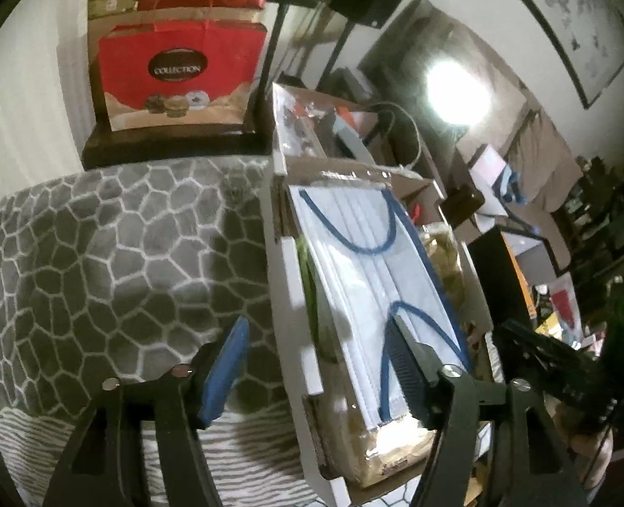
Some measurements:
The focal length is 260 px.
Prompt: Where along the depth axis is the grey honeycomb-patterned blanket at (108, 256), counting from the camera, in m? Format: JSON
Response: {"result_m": 0.166}

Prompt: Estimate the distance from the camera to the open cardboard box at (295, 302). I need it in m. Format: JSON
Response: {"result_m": 0.141}

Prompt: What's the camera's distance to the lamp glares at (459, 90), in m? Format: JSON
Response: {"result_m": 0.640}

